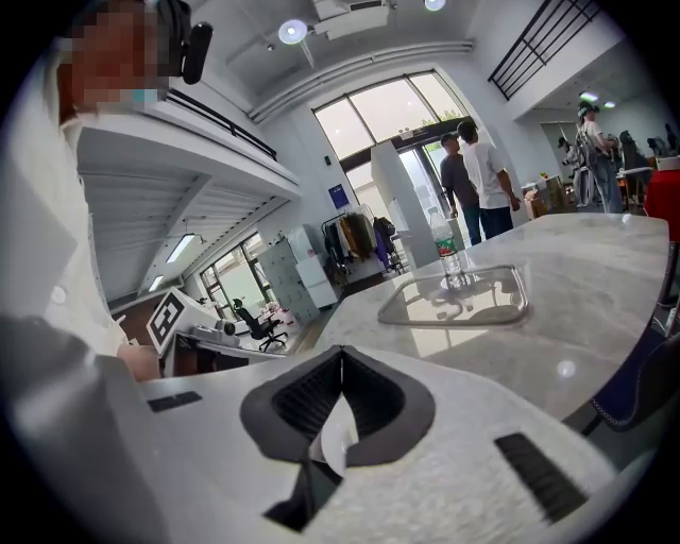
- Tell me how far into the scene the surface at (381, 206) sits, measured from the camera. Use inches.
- Around 130.9 in
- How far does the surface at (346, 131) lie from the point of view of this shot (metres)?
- Around 3.044 m
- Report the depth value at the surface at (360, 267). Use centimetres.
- Around 323.9 cm
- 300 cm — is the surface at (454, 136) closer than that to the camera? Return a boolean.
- True
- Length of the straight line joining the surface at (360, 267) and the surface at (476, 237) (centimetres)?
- Around 210.0 cm
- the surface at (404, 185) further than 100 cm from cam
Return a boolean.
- True
